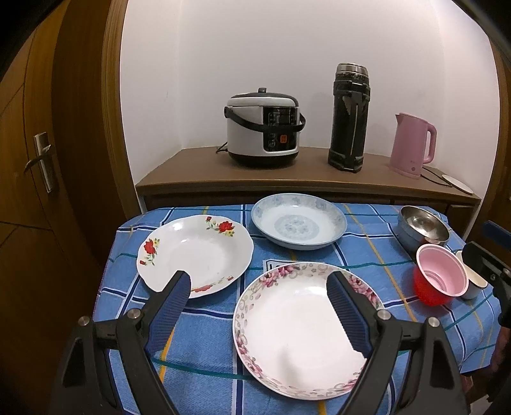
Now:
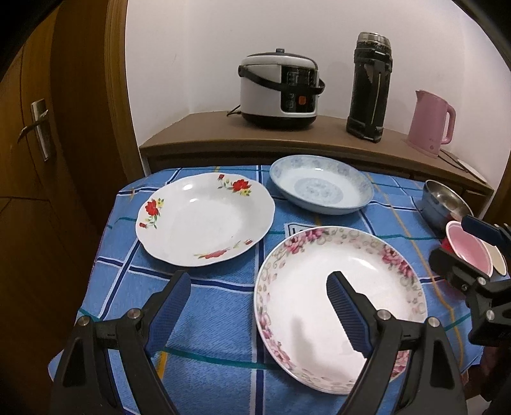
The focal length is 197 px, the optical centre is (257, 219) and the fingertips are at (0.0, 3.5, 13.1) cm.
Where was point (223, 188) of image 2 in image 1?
[210, 229]
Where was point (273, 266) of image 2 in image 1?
[250, 298]
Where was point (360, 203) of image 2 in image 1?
[334, 236]
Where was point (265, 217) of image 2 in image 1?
[245, 256]
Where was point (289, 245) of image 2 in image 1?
[263, 280]
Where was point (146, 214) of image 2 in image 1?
[145, 252]
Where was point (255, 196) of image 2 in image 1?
[237, 236]
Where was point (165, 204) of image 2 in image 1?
[160, 243]
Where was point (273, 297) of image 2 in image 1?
[249, 323]
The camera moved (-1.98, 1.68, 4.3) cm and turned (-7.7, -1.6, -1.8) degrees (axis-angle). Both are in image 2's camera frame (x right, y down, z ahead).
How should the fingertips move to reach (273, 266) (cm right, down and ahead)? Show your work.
Match in image 1: (250, 298)
Lens distortion: too large to triangulate
Depth by eye ≈ 18.1 cm
Right of the camera = (x - centre x) · depth / focal length = (273 - 257) · 18.1 / 197 = 1.5 cm
Down from the camera = (y - centre y) · depth / focal length = (266 - 219) · 18.1 / 197 = 4.3 cm
From the fingertips = (right, down, depth) - fingertips = (1.5, 4.3, 18.1) - (0.0, 3.5, 13.1) = (1.5, 0.8, 5.0) cm
Between the fingers? no
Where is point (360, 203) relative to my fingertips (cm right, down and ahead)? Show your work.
Match in image 1: (334, 236)
Lens distortion: too large to triangulate
Depth by eye ≈ 27.9 cm
Right of the camera ≈ 16.2 cm
Down from the camera ≈ -2.6 cm
From the fingertips = (right, down, depth) - fingertips = (16.2, -2.6, 27.9) - (0.0, 3.5, 13.1) = (16.2, -6.1, 14.8) cm
Between the fingers? no
